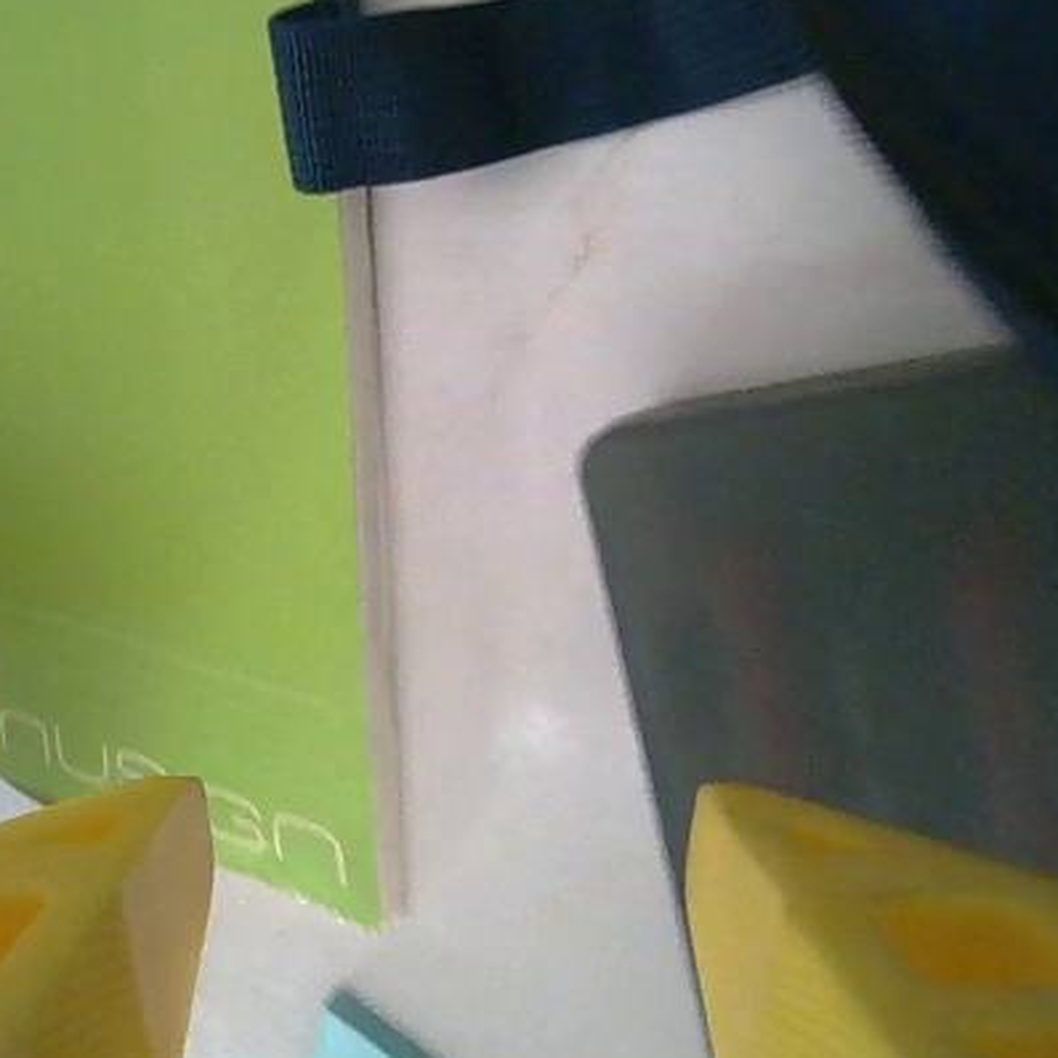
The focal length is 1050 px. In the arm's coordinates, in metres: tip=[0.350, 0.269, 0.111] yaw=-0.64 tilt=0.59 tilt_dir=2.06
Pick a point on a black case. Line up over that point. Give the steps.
Black case: pixel (867, 604)
Spot straight below the gripper: (708, 590)
Gap right in the image ≈ 0.023 m
Gap up in the image ≈ 0.002 m
Image right, in the arm's axes = (cos(yaw), sin(yaw)) = (cos(-0.64), sin(-0.64)) = (0.802, -0.597)
Image up, in the arm's axes = (-sin(yaw), cos(yaw)) = (0.597, 0.802)
Move = gap right × image right + gap up × image up = 0.023 × (0.802, -0.597) + 0.002 × (0.597, 0.802) = (0.020, -0.012) m
New position = tip + move = (0.350, 0.269) + (0.020, -0.012) = (0.370, 0.257) m
Length of the move = √(0.020² + (-0.012)²) = 0.023 m
Lined up already (within 0.02 m)? 0.023 ≥ 0.02, so no
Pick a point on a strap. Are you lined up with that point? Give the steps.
Strap: pixel (522, 54)
Spot straight below the gripper: (708, 590)
Gap right in the image ≈ -0.037 m
Gap up in the image ≈ 0.080 m
Image right, in the arm's axes = (cos(yaw), sin(yaw)) = (cos(-0.64), sin(-0.64)) = (0.802, -0.597)
Image up, in the arm's axes = (-sin(yaw), cos(yaw)) = (0.597, 0.802)
Move = gap right × image right + gap up × image up = -0.037 × (0.802, -0.597) + 0.080 × (0.597, 0.802) = (0.018, 0.086) m
New position = tip + move = (0.350, 0.269) + (0.018, 0.086) = (0.368, 0.355) m
Length of the move = √(0.018² + 0.086²) = 0.088 m
Lined up (within 0.02 m)? 0.088 ≥ 0.02, so no
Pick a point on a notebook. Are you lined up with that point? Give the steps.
Notebook: pixel (150, 352)
Spot straight below the gripper: (708, 590)
Gap right in the image ≈ -0.136 m
Gap up in the image ≈ 0.025 m
Image right, in the arm's axes = (cos(yaw), sin(yaw)) = (cos(-0.64), sin(-0.64)) = (0.802, -0.597)
Image up, in the arm's axes = (-sin(yaw), cos(yaw)) = (0.597, 0.802)
Move = gap right × image right + gap up × image up = -0.136 × (0.802, -0.597) + 0.025 × (0.597, 0.802) = (-0.094, 0.101) m
New position = tip + move = (0.350, 0.269) + (-0.094, 0.101) = (0.256, 0.370) m
Length of the move = √((-0.094)² + 0.101²) = 0.138 m
Lined up (within 0.02 m)? 0.138 ≥ 0.02, so no
